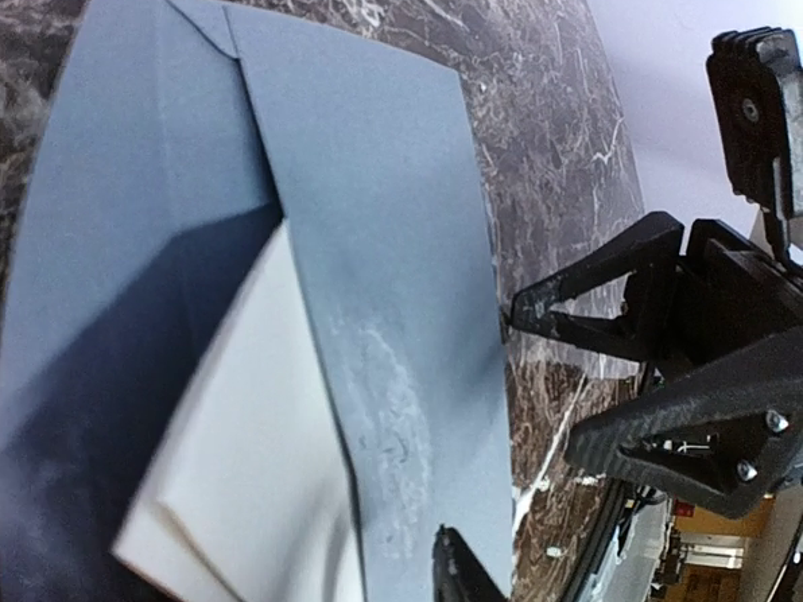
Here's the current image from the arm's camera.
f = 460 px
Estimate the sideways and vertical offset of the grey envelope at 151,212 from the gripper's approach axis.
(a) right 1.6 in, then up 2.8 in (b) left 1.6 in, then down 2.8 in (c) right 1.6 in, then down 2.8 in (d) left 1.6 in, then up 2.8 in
(d) left 1.6 in, then up 2.8 in
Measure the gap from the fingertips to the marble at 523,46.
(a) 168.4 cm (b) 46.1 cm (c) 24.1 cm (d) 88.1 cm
(c) 24.1 cm
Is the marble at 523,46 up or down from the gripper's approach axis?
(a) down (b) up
(b) up
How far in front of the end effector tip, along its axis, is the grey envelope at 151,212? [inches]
0.5 in
